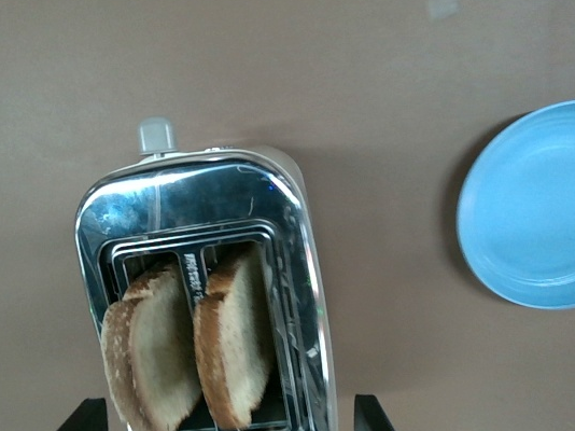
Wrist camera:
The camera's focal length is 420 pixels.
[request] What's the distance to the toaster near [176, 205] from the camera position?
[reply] around 0.251 m
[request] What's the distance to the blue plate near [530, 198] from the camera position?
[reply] around 0.404 m
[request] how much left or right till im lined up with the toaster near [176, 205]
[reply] 0.040 m to the left
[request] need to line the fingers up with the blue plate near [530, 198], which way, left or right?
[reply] right
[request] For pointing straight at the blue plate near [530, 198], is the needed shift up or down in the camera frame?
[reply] up
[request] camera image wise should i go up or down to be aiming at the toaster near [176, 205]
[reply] up
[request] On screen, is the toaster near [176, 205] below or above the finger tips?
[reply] above
